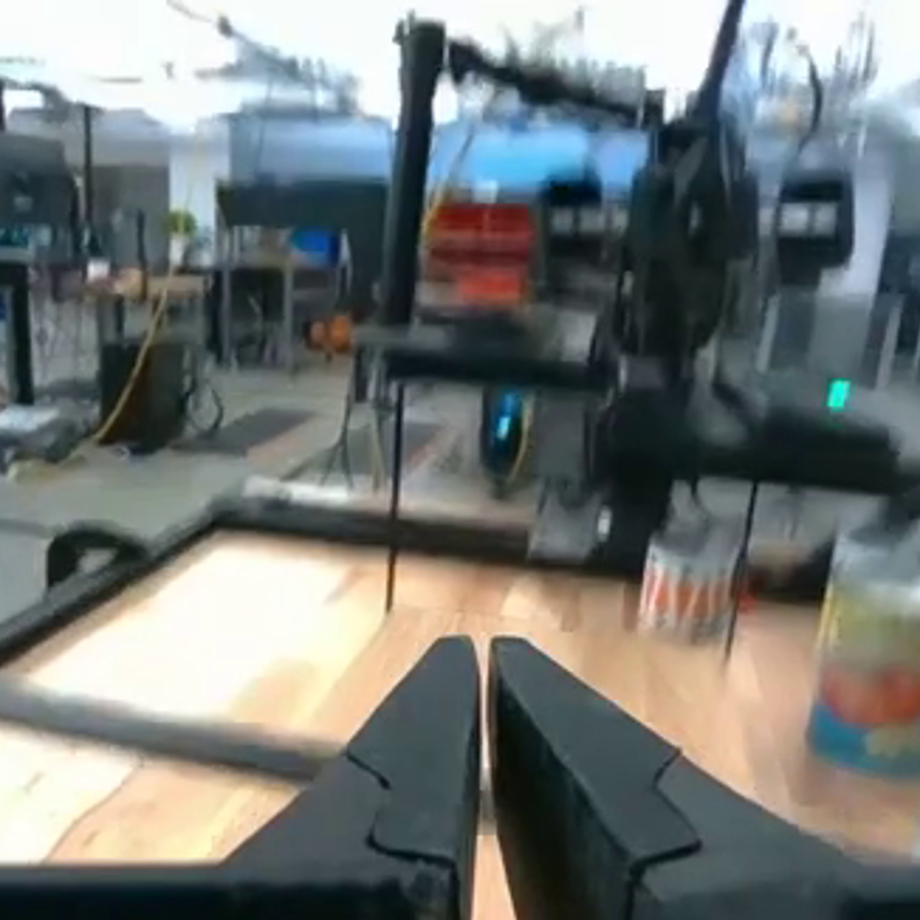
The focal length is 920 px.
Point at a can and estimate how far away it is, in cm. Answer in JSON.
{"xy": [896, 622], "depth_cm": 47.5}
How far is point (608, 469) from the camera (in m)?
0.744
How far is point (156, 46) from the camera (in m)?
4.805
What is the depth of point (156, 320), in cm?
482.7
